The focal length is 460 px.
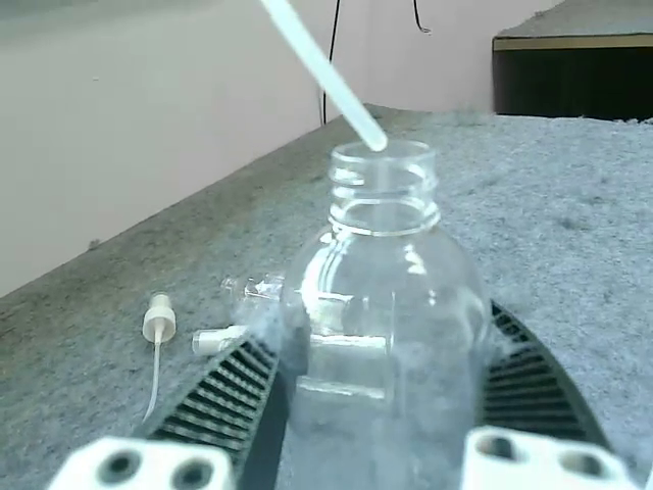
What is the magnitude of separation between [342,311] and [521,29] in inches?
49.39

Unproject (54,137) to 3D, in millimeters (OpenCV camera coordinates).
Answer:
(-255, -102, 433)

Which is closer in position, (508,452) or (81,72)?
(508,452)

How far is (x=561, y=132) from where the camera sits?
0.540m

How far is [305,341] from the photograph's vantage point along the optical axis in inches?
4.22

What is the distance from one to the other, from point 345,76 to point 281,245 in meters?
0.412

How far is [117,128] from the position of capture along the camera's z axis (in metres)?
0.476

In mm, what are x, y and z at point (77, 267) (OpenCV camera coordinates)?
(-245, 22, 454)

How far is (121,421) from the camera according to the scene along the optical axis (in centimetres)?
28.1

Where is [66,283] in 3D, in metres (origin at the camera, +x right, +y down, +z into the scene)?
(-0.242, 0.035, 0.431)

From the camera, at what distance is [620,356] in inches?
10.24

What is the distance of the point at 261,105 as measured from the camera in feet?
2.011

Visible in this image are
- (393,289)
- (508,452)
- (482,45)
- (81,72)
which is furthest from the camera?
(482,45)

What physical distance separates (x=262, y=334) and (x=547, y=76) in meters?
1.309

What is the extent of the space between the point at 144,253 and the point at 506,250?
1.097 ft

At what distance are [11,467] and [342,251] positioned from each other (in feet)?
0.904

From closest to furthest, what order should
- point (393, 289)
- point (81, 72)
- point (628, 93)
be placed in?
1. point (393, 289)
2. point (81, 72)
3. point (628, 93)

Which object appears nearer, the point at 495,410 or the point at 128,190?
the point at 495,410

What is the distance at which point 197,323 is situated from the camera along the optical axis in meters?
0.349

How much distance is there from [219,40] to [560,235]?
42.7 cm

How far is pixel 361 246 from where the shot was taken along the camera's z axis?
0.104 metres

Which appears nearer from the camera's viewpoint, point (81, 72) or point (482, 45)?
point (81, 72)

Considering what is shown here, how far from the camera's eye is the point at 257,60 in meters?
0.593
